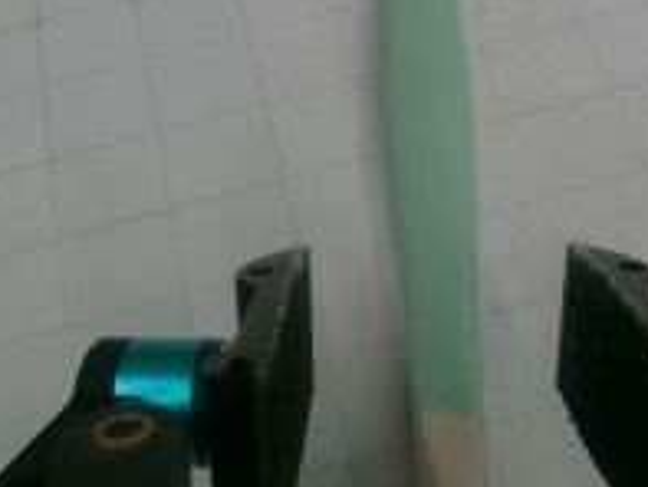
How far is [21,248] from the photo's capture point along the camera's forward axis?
0.492 feet

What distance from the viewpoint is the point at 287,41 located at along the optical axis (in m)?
0.163

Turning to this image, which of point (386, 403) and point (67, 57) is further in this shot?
point (67, 57)

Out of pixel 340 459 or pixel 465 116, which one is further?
pixel 465 116

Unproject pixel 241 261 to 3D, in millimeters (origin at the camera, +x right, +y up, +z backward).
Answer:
(-16, -4, -142)

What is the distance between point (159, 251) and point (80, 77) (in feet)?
0.162

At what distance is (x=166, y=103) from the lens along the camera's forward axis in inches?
6.29

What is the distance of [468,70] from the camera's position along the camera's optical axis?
6.05 inches

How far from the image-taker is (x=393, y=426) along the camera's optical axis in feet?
0.410

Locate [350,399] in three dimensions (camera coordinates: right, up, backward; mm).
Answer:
(5, -28, -128)

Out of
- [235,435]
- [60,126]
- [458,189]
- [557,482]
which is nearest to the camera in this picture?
[235,435]

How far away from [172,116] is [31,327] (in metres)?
0.053

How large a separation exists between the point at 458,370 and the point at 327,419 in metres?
0.025

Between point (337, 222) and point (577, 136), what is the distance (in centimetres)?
5.2

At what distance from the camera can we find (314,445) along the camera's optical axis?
0.125m

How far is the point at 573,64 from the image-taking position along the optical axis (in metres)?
0.151

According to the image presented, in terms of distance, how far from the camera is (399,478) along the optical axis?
0.121 metres

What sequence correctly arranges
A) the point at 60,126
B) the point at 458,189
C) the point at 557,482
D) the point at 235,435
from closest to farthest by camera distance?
the point at 235,435 < the point at 557,482 < the point at 458,189 < the point at 60,126

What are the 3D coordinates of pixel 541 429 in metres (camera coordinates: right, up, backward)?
(0.038, -0.032, -0.121)

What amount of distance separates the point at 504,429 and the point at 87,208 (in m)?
0.094

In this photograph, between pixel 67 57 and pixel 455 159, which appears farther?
pixel 67 57

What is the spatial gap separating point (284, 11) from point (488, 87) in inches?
1.98

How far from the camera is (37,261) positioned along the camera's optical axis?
14.8 centimetres
